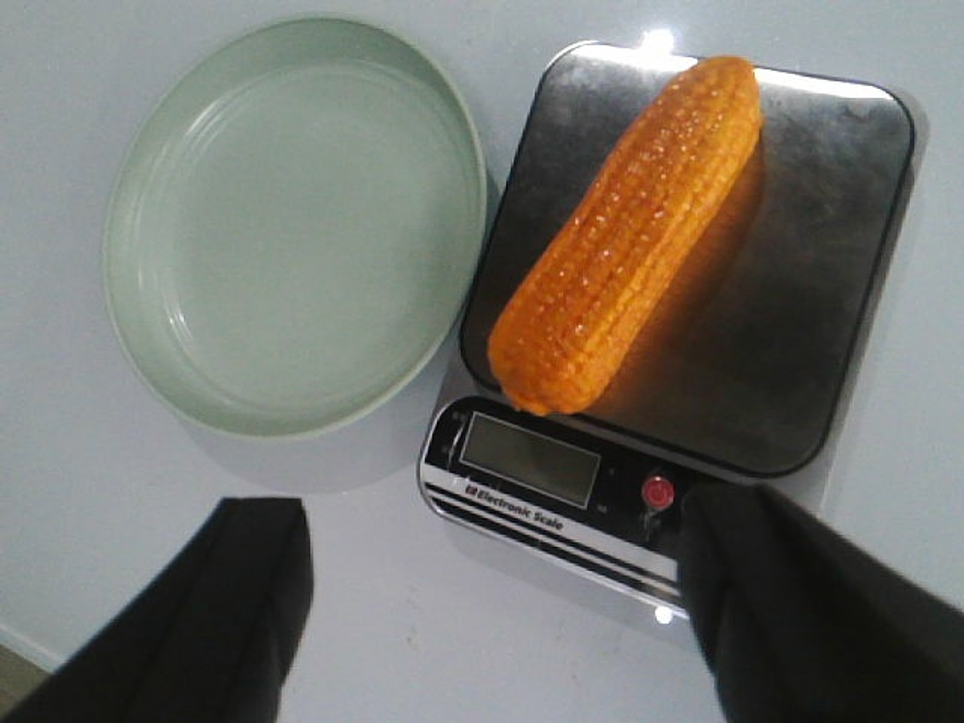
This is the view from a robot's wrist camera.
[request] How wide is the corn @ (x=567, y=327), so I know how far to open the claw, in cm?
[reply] 3.9 cm
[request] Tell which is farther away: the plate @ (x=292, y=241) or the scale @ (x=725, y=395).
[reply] The plate
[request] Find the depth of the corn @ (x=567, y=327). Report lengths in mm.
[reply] 242 mm
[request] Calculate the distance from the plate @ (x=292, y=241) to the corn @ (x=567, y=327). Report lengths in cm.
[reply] 17.3 cm
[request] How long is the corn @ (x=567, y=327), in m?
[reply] 0.138 m
